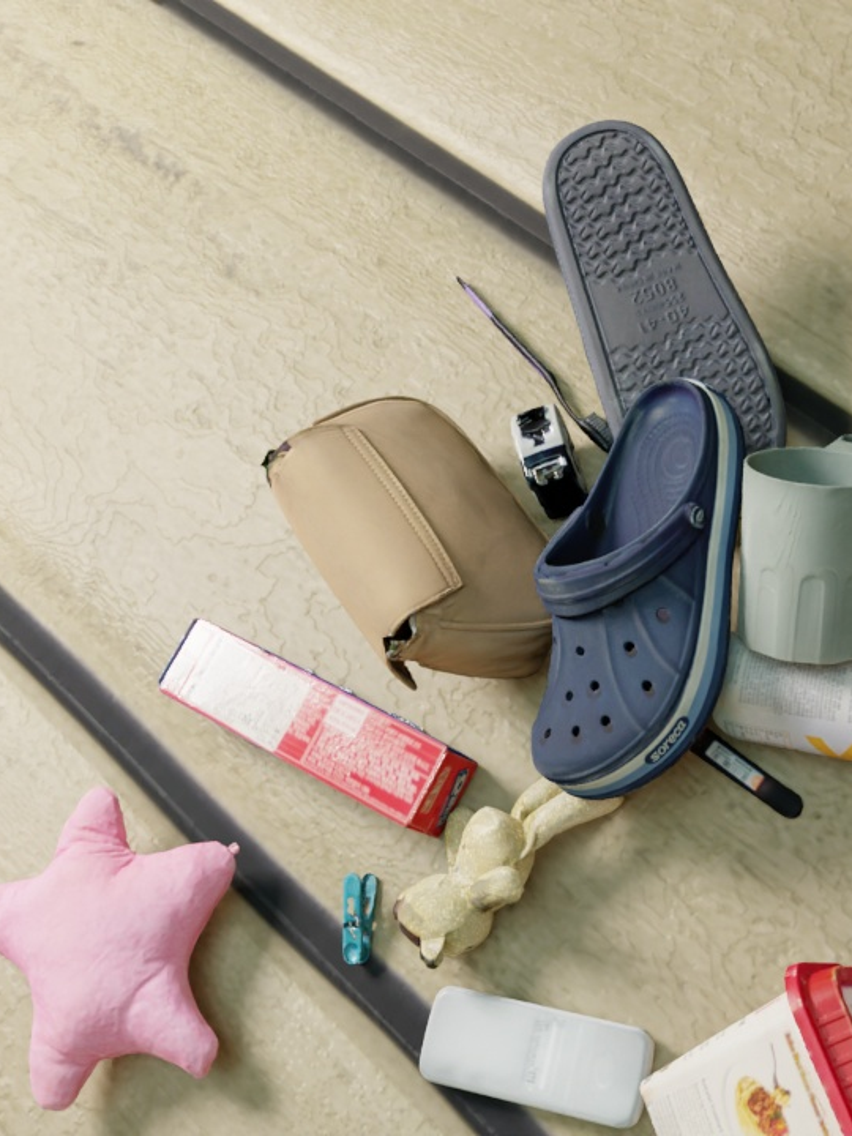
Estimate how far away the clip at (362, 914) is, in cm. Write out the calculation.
Edge pixels: (362, 873), (355, 966)
Real size across the view: about 5.7 cm
Apparent size = sqrt((362 - 355)^2 + (966 - 873)^2) = 93 px
Focal length: about 1450 px
Depth = focal length * real size / apparent size = 1450 * 5.7 / 93 = 88.9 cm
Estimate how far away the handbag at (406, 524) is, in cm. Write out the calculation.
Edge pixels: (334, 412), (525, 677)
Real size across the view: about 20.3 cm
Apparent size = sqrt((525 - 334)^2 + (677 - 412)^2) = 327 px
Depth = focal length * real size / apparent size = 1450 * 20.3 / 327 = 90.0 cm
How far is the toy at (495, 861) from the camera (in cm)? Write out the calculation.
Edge pixels: (427, 967), (595, 800)
Real size across the view: about 14.1 cm
Apparent size = sqrt((595 - 427)^2 + (967 - 800)^2) = 237 px
Depth = focal length * real size / apparent size = 1450 * 14.1 / 237 = 86.3 cm
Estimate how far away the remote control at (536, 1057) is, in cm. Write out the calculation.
Edge pixels: (426, 1024), (645, 1077)
Real size across the view: about 12.9 cm
Apparent size = sqrt((645 - 426)^2 + (1077 - 1024)^2) = 225 px
Depth = focal length * real size / apparent size = 1450 * 12.9 / 225 = 83.1 cm
